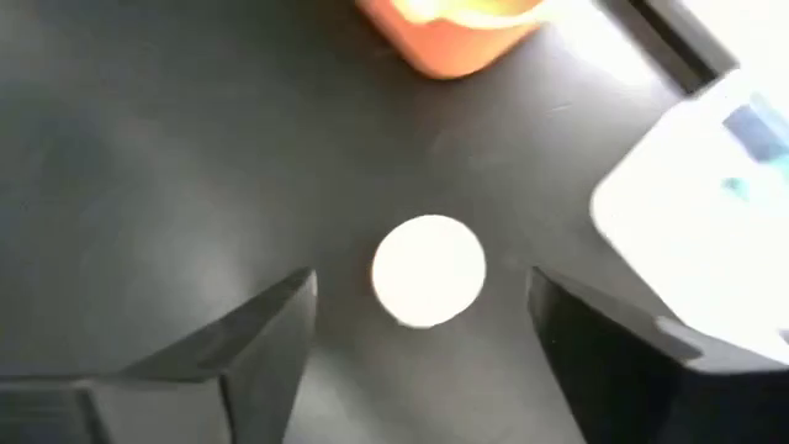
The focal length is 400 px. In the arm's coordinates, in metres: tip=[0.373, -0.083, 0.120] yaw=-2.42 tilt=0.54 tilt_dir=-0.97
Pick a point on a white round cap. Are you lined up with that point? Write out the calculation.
White round cap: at (428, 263)
Going straight down, the gripper lands at: (407, 288)
Gap right in the image ≈ 0.009 m
Gap up in the image ≈ 0.011 m
Image right, in the arm's axes = (cos(yaw), sin(yaw)) = (cos(-2.42), sin(-2.42)) = (-0.751, -0.661)
Image up, in the arm's axes = (-sin(yaw), cos(yaw)) = (0.661, -0.751)
Move = gap right · image right + gap up · image up = 0.009 · (-0.751, -0.661) + 0.011 · (0.661, -0.751) = (0.001, -0.014) m
Goal = tip + move = (0.373, -0.083) + (0.001, -0.014) = (0.374, -0.097) m
Length of the move = √(0.001² + (-0.014)²) = 0.014 m
Lined up (within 0.02 m)? 0.014 < 0.02, so yes
